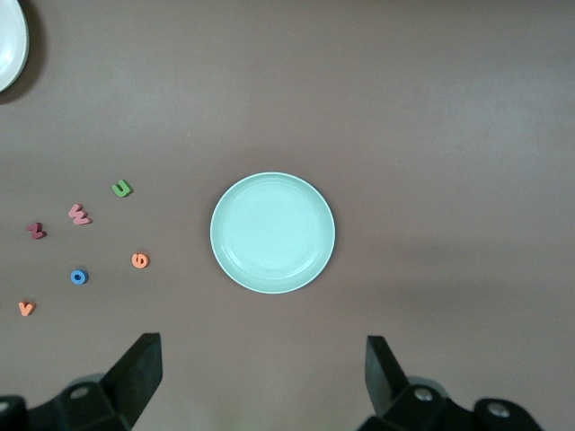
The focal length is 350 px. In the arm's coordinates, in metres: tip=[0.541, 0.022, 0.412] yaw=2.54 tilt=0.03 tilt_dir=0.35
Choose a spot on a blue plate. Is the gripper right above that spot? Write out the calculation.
Blue plate: at (272, 229)
Spot straight below the gripper: (285, 217)
Gap right in the image ≈ -0.022 m
Gap up in the image ≈ -0.020 m
Image right, in the arm's axes = (cos(yaw), sin(yaw)) = (cos(2.54), sin(2.54)) = (-0.824, 0.566)
Image up, in the arm's axes = (-sin(yaw), cos(yaw)) = (-0.566, -0.824)
Move = gap right * image right + gap up * image up = -0.022 * (-0.824, 0.566) + (-0.020) * (-0.566, -0.824) = (0.029, 0.004) m
New position = tip + move = (0.541, 0.022) + (0.029, 0.004) = (0.570, 0.026) m
Distance to move = sqrt(0.029^2 + 0.004^2) = 0.029 m
Lined up (within 0.02 m)? 0.029 >= 0.02, so no
